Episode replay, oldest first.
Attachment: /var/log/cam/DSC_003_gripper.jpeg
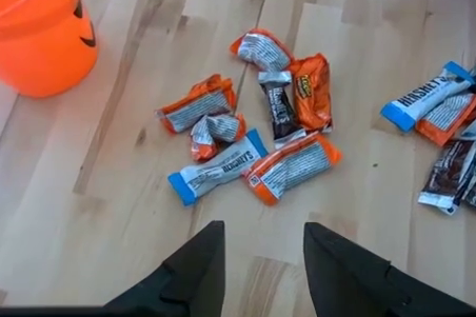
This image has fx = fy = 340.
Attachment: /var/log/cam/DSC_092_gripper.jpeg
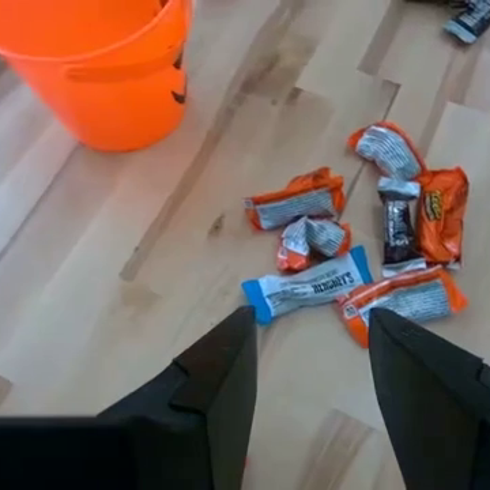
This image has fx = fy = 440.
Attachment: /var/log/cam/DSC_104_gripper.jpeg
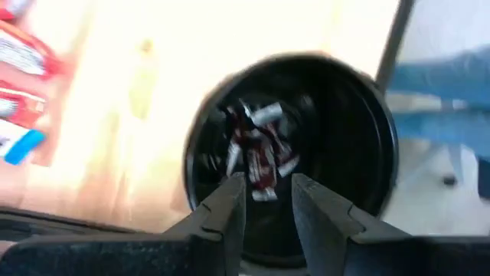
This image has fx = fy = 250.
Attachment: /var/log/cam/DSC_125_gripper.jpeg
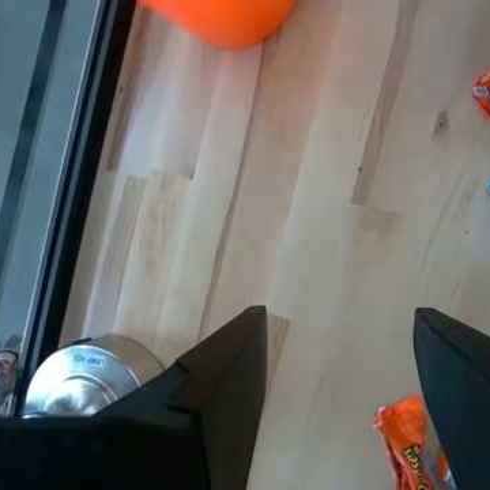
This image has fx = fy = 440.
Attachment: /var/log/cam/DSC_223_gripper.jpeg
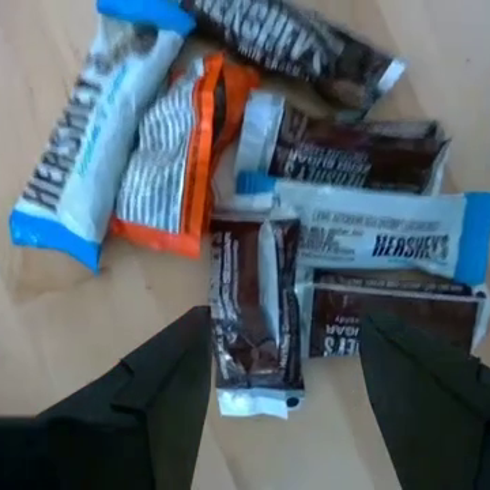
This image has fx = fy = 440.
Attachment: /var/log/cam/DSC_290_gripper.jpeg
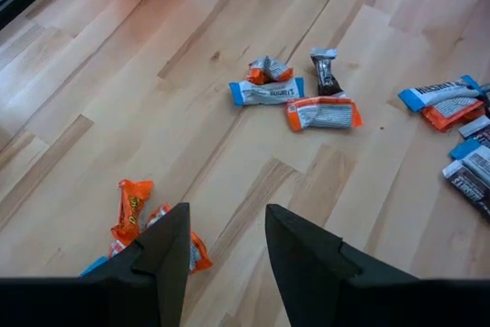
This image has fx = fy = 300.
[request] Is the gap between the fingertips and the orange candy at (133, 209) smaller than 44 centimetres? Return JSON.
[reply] {"estimate": true}
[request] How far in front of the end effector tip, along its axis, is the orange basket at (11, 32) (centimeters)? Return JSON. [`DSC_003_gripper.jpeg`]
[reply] {"estimate_cm": 17.9}
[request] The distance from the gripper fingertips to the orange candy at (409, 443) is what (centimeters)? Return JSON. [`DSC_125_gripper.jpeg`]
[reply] {"estimate_cm": 21.3}
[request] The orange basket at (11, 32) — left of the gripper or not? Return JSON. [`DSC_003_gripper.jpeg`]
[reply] {"estimate": true}
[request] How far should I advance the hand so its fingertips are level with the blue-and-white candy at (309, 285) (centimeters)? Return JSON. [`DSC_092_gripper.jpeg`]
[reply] {"estimate_cm": 18.6}
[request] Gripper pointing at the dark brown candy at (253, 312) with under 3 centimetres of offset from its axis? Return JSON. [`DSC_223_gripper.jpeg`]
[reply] {"estimate": true}
